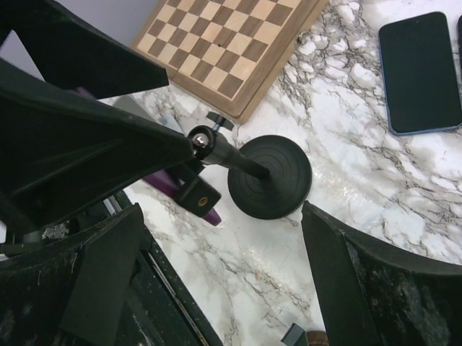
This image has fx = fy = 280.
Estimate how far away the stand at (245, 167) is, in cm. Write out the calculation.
True span ≈ 9.5 cm
Endpoints: (228, 185), (278, 135)
Apparent span = √((278 - 228)² + (185 - 135)²) = 71 px
Distance = focal length × true span / apparent span = 280 × 9.5 / 71 = 37.5 cm
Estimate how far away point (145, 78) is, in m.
0.202
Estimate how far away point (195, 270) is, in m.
0.393
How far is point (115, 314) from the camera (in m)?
0.115
